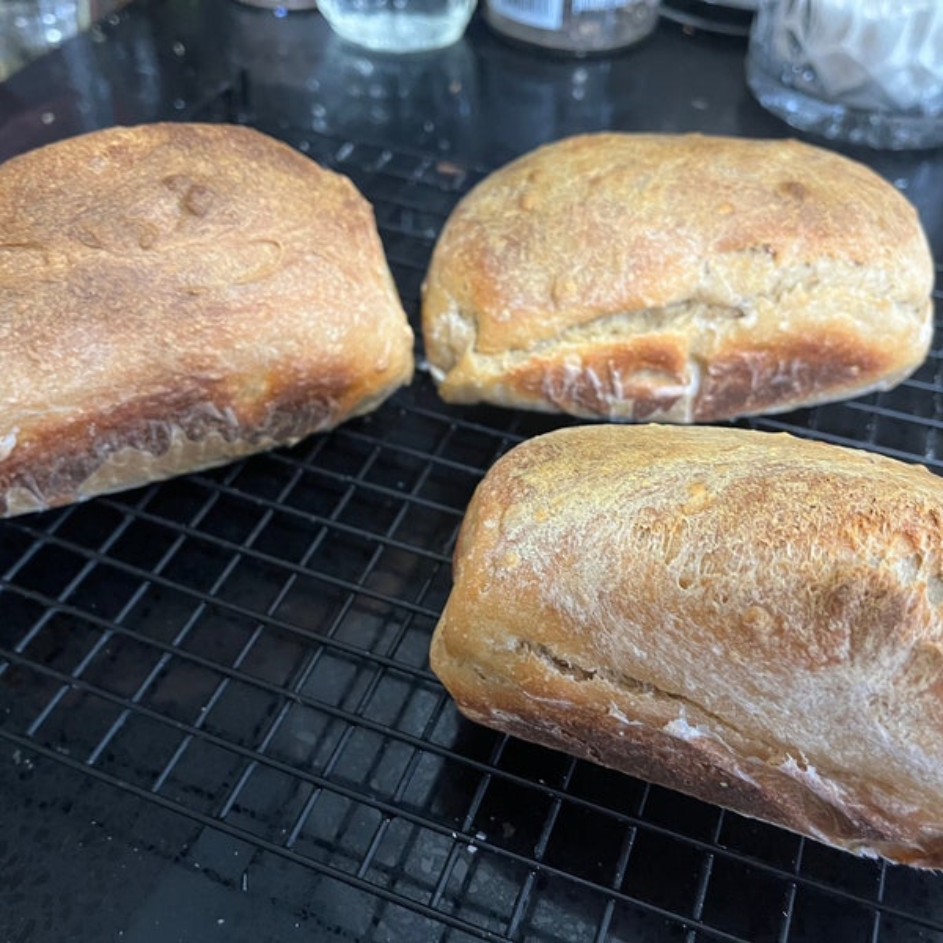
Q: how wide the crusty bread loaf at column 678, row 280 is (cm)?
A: Looks like 9 centimeters.
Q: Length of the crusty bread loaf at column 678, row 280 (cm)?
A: Maybe 16 centimeters.
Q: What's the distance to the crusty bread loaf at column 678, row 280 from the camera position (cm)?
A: It's roughly 53 centimeters from the lens.
